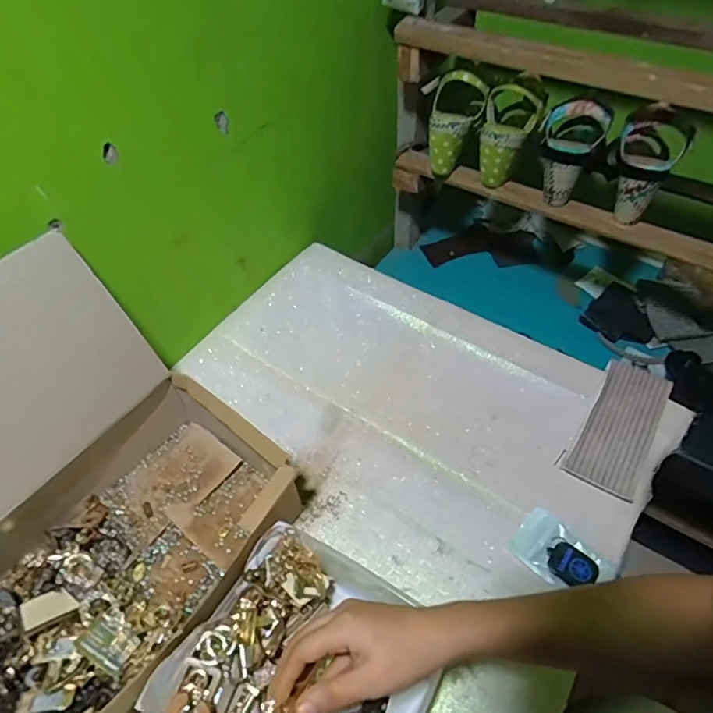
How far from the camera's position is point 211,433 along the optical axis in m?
0.640

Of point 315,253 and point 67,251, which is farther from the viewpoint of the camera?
point 315,253

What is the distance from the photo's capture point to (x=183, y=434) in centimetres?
64.5

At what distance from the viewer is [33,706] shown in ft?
1.387

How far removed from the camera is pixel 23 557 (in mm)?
543

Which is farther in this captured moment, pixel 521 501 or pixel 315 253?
pixel 315 253

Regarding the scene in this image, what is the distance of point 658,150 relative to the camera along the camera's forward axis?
74.5 centimetres

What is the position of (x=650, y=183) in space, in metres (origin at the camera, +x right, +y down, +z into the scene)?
(0.367, -0.216, 0.630)

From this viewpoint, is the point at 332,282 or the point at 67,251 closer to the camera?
the point at 67,251

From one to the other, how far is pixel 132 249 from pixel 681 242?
27.59 inches

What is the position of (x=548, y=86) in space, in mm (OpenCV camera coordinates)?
(260, -367, 683)

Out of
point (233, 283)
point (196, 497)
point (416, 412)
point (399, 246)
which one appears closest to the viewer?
point (196, 497)

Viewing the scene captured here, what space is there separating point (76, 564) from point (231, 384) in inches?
10.66

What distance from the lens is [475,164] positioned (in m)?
0.782

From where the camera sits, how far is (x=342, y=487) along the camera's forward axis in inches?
23.78

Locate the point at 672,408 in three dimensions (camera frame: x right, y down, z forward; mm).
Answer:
(396, 65, 630)

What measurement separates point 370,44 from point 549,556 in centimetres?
76.9

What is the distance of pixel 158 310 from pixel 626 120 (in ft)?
2.177

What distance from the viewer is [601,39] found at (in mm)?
713

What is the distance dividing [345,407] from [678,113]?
535 mm

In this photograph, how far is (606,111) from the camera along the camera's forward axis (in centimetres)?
64.9

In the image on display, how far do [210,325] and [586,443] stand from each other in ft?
1.750

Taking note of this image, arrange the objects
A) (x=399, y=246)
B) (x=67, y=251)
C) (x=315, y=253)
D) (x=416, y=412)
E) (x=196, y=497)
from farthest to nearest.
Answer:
(x=399, y=246) > (x=315, y=253) > (x=416, y=412) > (x=196, y=497) > (x=67, y=251)
